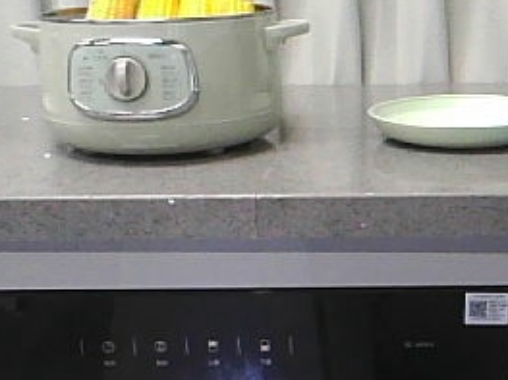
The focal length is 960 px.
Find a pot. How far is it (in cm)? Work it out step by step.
Location: (132, 83)
Edge pixels: (42, 81), (279, 79)
Size in the image = √((279 - 42)² + (81 - 79)²) = 237 px
Actual size ≈ 23.1 cm
Depth = focal length × actual size / size in the image = 960 × 23.1 / 237 = 93.6 cm
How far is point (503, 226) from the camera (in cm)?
81.1
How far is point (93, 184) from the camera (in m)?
0.86
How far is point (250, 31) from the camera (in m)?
0.93
